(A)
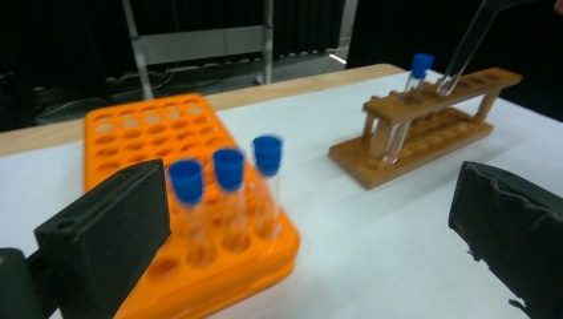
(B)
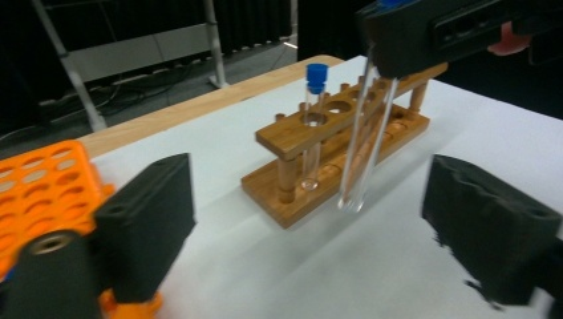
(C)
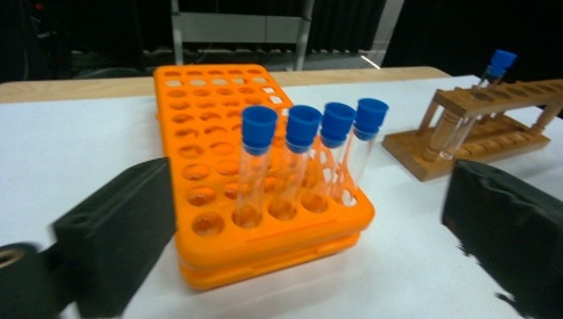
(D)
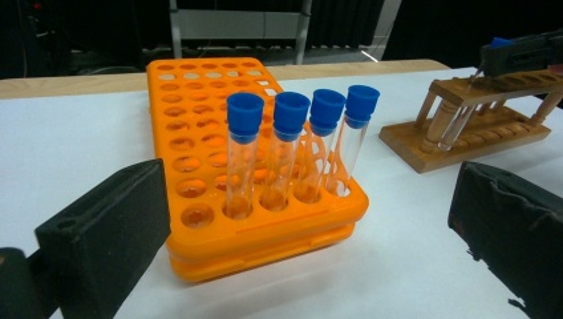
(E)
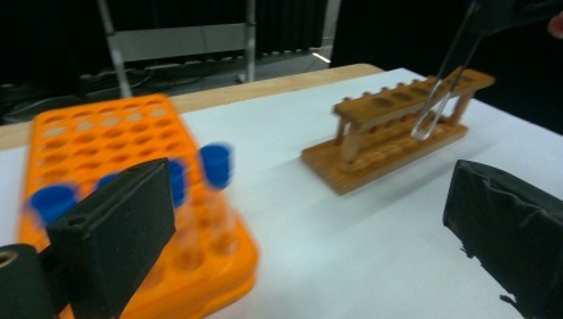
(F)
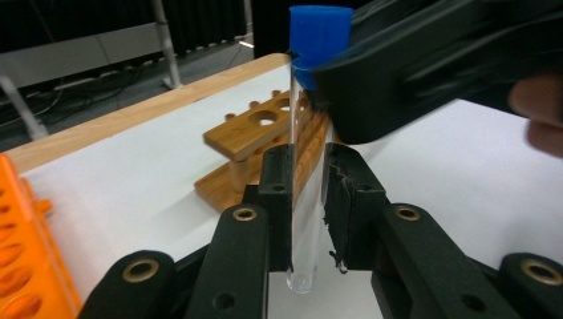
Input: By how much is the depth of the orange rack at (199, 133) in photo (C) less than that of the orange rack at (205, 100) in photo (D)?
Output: 4.2 centimeters.
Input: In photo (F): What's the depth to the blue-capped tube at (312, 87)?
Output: 6.6 centimeters.
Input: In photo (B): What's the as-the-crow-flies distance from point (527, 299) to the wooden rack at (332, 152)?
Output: 25.0 centimeters.
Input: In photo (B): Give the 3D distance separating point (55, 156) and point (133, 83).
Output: 192.8 centimeters.
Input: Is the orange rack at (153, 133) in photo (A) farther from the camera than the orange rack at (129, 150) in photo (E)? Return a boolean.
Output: True
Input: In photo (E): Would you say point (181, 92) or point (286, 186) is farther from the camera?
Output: Point (181, 92).
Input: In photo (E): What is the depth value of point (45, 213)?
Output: 10.2 centimeters.
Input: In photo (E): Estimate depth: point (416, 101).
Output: 27.7 centimeters.
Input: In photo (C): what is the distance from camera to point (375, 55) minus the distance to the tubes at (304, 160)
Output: 247.0 centimeters.
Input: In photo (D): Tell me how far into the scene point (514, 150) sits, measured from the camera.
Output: 35.4 centimeters.
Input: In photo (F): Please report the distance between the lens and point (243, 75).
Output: 54.0 centimeters.
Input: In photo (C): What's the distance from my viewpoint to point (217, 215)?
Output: 16.7 centimeters.
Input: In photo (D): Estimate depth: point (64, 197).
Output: 21.5 centimeters.
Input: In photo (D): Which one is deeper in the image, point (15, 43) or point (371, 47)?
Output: Point (371, 47).
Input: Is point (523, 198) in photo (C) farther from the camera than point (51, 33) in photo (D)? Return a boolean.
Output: False
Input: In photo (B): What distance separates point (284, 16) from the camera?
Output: 245.6 centimeters.
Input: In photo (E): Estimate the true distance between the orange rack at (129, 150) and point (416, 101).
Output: 26.6 centimeters.
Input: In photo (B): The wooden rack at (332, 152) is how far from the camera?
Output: 31.1 centimeters.
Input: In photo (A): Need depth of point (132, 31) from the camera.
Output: 139.8 centimeters.
